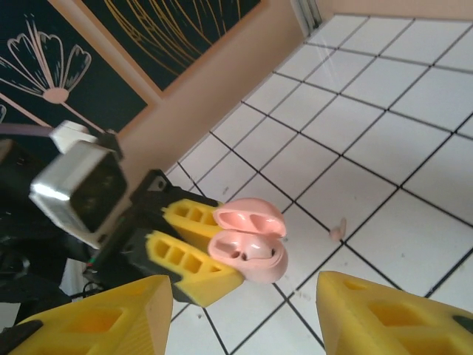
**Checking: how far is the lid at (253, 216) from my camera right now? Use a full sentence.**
The lid at (253, 216) lies at roughly 6.7 inches from the camera.

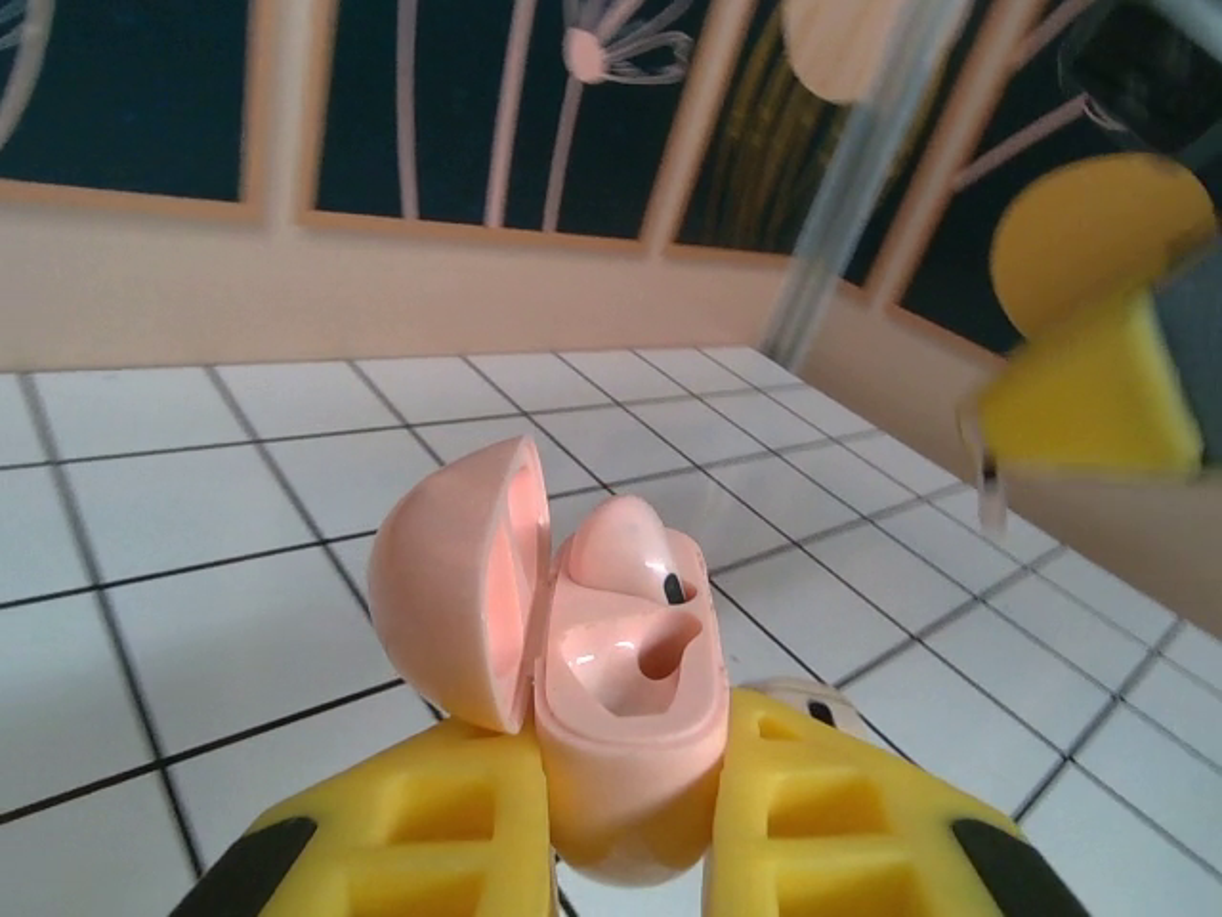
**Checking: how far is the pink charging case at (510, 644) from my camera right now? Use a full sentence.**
The pink charging case at (510, 644) lies at roughly 3.0 inches from the camera.

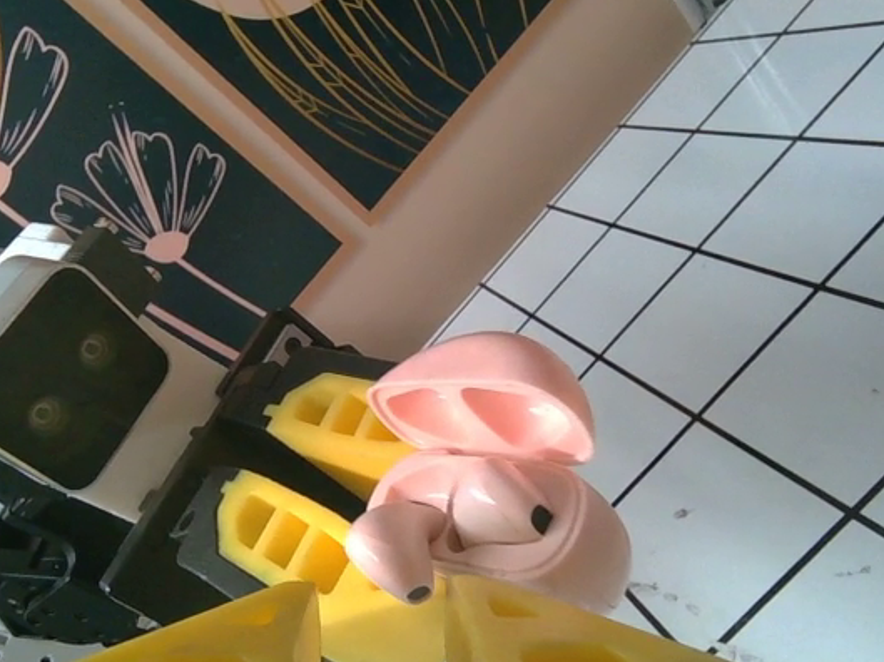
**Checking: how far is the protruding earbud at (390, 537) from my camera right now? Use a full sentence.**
The protruding earbud at (390, 537) lies at roughly 4.1 inches from the camera.

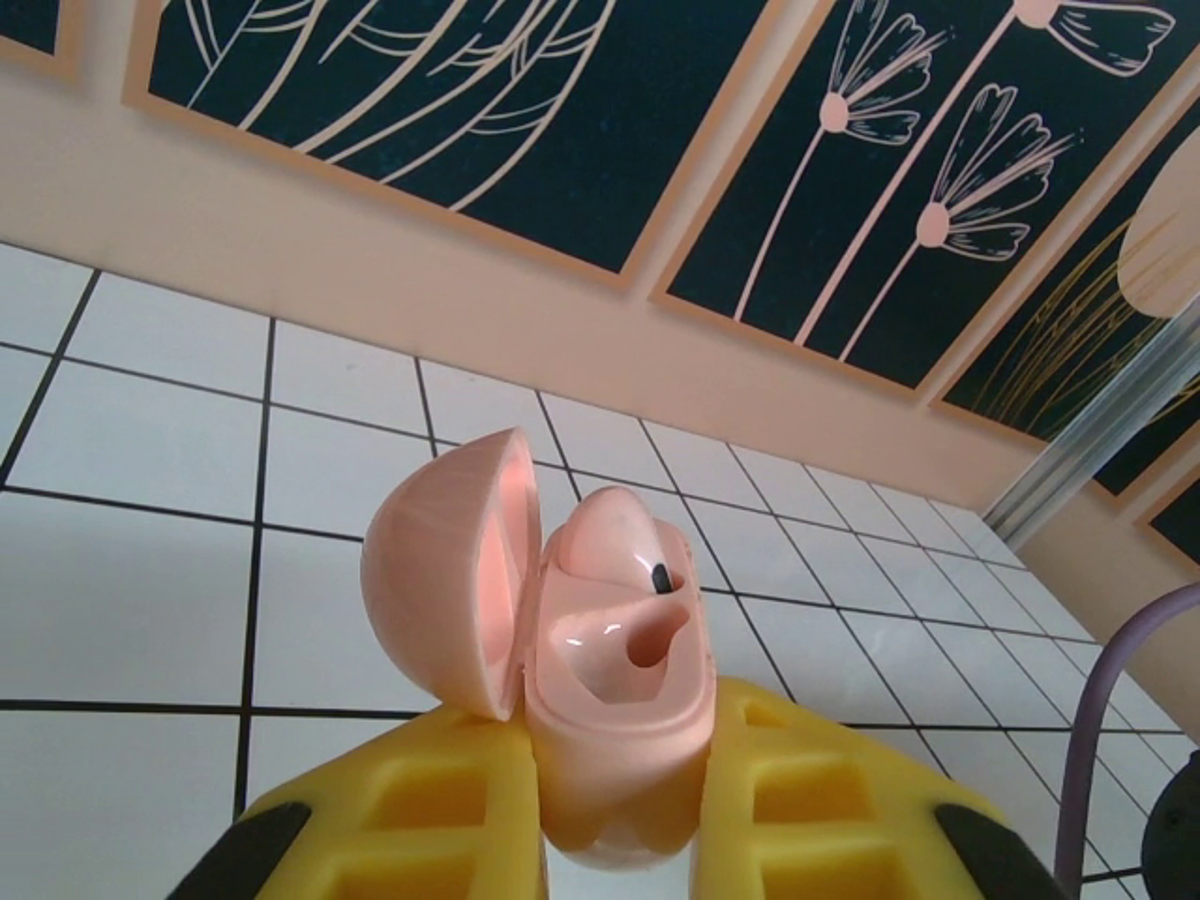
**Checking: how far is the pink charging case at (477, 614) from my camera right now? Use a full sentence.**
The pink charging case at (477, 614) lies at roughly 2.7 inches from the camera.

